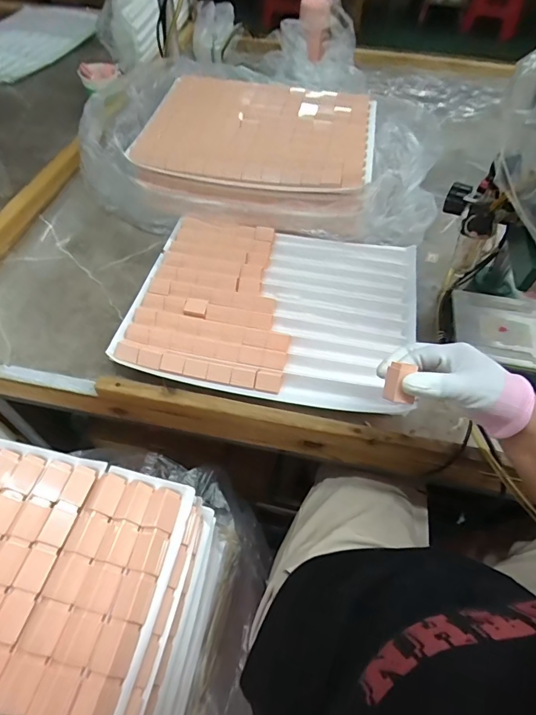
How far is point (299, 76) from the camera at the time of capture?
889mm

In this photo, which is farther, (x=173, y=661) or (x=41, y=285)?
(x=41, y=285)

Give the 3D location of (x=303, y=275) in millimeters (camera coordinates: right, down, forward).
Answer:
(54, -125, 623)

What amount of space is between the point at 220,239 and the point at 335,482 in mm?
401

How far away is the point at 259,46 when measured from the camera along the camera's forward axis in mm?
1097

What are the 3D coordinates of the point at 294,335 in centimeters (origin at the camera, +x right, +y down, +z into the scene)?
(3.6, -3.0, 55.6)

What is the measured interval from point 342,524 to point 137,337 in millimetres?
352

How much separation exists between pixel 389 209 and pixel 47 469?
0.626m

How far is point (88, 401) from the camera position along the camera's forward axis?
1.777 feet

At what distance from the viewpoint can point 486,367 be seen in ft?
1.248

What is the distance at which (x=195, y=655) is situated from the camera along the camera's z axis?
0.518 m

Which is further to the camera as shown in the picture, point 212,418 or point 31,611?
point 212,418

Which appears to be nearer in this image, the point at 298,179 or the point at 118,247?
the point at 298,179

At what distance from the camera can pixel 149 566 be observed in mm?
363

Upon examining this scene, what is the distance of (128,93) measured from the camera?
703 mm

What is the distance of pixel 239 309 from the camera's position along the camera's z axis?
0.561m

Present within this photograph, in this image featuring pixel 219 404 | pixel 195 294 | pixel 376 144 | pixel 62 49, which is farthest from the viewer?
pixel 62 49

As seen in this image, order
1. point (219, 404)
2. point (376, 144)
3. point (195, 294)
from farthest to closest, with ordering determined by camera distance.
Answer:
point (376, 144)
point (195, 294)
point (219, 404)

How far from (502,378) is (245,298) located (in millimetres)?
330

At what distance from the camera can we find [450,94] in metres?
0.982

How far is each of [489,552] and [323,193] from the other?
2.165 ft

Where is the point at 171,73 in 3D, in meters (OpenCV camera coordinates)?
(-0.185, -0.546, 0.785)

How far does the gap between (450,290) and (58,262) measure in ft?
2.003
